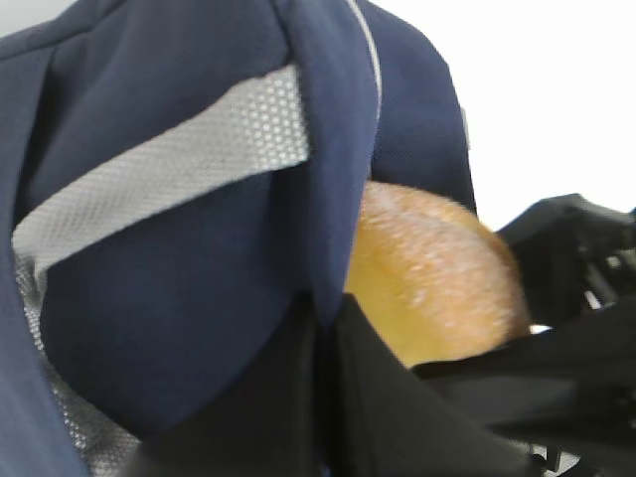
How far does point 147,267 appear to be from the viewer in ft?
0.410

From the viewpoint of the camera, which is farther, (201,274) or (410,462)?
(201,274)

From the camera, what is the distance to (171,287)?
126mm

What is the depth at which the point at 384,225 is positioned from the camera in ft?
0.496

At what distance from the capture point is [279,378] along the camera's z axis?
0.079 metres

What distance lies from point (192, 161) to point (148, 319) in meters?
0.046

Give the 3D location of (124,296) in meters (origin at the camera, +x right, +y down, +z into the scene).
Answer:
(-0.050, 0.019, 0.126)

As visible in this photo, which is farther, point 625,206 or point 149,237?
point 625,206

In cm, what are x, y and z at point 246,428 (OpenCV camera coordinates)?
(-0.9, 2.6, 6.3)

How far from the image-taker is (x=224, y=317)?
0.127 meters

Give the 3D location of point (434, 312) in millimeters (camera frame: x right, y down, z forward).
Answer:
(33, 25, 138)

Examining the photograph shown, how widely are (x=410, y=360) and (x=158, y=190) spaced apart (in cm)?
8.2

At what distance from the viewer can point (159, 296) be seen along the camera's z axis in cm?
12.6

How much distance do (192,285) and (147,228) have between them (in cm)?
1.8

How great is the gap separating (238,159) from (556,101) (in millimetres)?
535

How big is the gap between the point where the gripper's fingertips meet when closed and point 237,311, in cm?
2.5

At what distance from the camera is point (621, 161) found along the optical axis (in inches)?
23.86

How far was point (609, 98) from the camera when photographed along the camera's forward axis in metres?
0.598

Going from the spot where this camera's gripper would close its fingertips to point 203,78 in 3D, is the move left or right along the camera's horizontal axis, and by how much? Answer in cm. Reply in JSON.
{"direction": "left", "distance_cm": 2.8}

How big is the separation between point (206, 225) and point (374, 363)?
58 millimetres

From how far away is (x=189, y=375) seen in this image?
12.8 centimetres

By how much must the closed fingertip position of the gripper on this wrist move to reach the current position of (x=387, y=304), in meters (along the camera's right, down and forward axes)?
(0.018, -0.008, 0.021)

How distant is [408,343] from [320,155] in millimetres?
63

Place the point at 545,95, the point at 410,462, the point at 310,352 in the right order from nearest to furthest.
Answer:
the point at 410,462 < the point at 310,352 < the point at 545,95

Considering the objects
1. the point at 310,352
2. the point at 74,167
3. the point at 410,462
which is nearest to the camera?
the point at 410,462

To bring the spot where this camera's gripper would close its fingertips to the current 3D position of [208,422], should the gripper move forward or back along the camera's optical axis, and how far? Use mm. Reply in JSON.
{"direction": "back", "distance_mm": 56}
